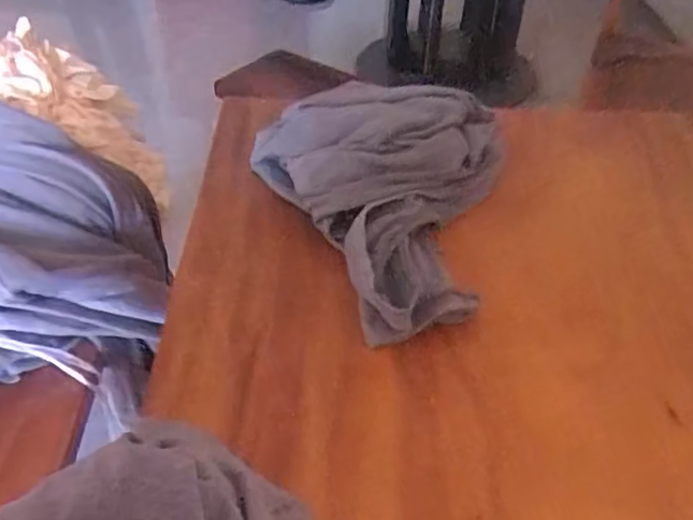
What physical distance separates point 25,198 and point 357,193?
1.836 ft

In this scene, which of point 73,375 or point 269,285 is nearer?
point 269,285

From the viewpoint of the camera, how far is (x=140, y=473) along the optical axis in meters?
0.51

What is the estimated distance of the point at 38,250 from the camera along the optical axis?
1.08m

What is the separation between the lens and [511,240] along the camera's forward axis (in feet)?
3.04

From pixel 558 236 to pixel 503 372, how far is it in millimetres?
263

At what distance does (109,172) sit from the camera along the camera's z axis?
3.698 feet

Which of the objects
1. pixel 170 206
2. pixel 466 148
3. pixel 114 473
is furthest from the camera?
pixel 170 206

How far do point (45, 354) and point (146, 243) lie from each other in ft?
0.80

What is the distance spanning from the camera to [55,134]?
109.9 centimetres

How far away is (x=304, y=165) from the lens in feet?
3.08

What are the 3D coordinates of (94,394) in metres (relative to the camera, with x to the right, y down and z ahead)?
(-0.405, 0.216, 1.077)

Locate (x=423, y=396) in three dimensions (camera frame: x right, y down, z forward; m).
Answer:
(0.083, 0.148, 0.724)

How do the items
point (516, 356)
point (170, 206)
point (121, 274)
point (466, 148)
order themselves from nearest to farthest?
point (516, 356) < point (466, 148) < point (121, 274) < point (170, 206)

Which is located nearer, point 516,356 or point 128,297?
point 516,356

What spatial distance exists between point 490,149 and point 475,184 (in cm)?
6.3

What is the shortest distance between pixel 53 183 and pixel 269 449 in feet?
2.05

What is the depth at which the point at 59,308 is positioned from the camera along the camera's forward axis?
104.6 centimetres

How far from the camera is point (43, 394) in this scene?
1.06 m

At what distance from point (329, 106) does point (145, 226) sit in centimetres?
41.0

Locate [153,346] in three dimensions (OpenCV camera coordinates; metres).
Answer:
(-0.329, 0.147, 1.144)

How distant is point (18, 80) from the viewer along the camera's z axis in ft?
3.91
